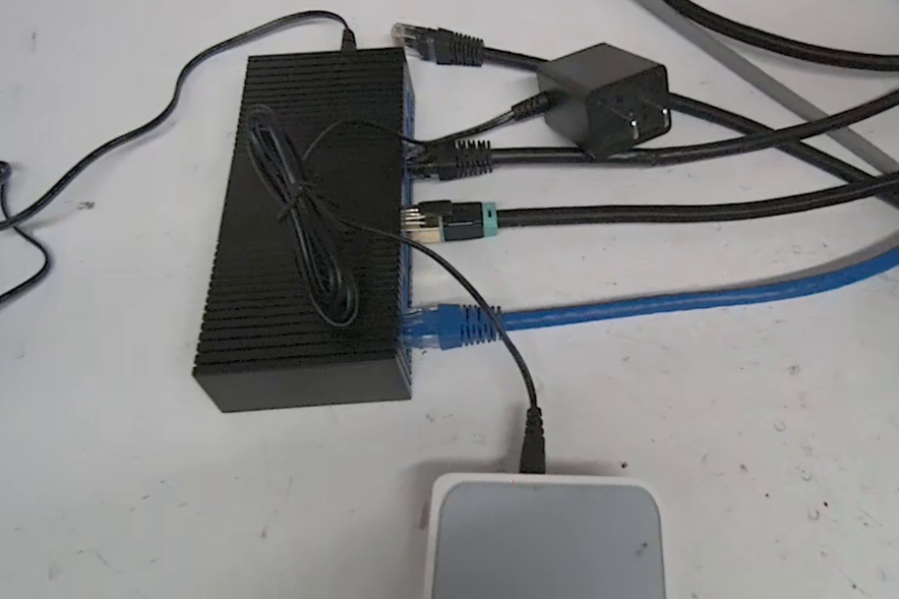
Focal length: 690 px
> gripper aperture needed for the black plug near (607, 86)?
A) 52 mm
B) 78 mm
A) 52 mm
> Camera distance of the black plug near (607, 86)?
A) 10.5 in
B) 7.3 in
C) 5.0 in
A) 10.5 in
